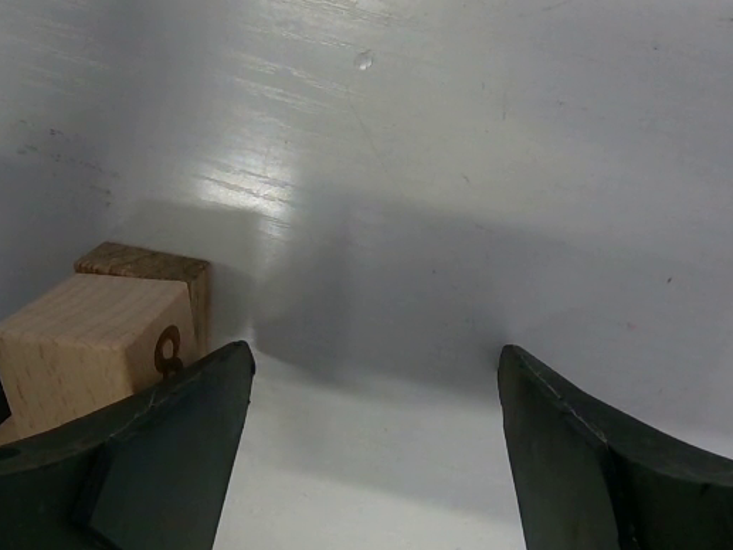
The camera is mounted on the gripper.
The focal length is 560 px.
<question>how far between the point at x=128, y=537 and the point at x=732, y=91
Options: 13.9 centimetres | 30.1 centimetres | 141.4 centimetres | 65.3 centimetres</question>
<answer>13.9 centimetres</answer>
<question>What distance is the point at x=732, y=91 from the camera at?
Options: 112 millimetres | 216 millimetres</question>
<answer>112 millimetres</answer>
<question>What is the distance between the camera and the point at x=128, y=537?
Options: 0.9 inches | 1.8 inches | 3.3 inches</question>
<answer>3.3 inches</answer>
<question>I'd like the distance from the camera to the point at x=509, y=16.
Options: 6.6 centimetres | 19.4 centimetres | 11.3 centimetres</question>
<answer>11.3 centimetres</answer>
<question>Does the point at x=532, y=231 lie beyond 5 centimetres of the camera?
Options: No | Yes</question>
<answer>Yes</answer>
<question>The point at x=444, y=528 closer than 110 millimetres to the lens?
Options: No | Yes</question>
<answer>No</answer>
